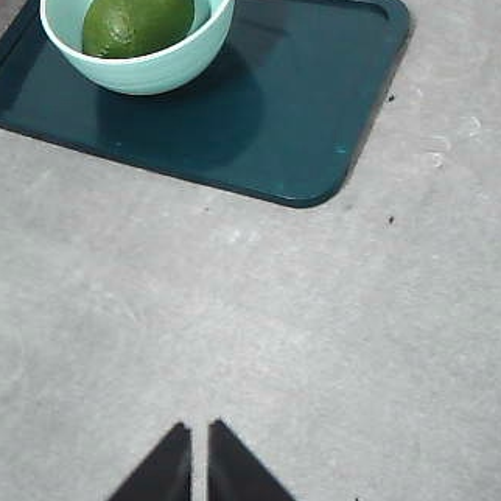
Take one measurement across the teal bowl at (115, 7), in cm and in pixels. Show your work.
Physical span ≈ 11.3 cm
Edges: (41, 7), (234, 7)
Apparent span = 234 − 41 = 193 px
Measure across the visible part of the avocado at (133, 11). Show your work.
Physical span ≈ 6.4 cm
Edges: (87, 11), (193, 11)
Apparent span = 193 − 87 = 106 px
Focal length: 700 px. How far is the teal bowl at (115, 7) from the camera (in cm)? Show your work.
Depth = focal length × physical span ÷ apparent span = 700 × 11.3 ÷ 193 = 41.0 cm
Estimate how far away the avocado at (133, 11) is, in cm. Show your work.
Depth = focal length × physical span ÷ apparent span = 700 × 6.4 ÷ 106 = 42.3 cm
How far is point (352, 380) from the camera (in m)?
0.342
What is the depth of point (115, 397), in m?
0.361
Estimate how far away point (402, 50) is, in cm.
43.3
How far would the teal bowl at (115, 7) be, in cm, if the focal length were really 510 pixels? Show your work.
Depth = focal length × physical span ÷ apparent span = 510 × 11.3 ÷ 193 = 29.9 cm
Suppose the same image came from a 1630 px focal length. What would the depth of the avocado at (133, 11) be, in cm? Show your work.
Depth = focal length × physical span ÷ apparent span = 1630 × 6.4 ÷ 106 = 98.4 cm
